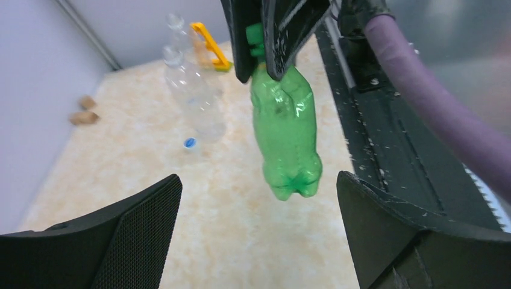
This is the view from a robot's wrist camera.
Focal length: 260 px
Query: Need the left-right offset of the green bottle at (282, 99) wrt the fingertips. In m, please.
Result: Approximately 0.018 m to the right.
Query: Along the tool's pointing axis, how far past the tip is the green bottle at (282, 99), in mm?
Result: Roughly 81 mm.
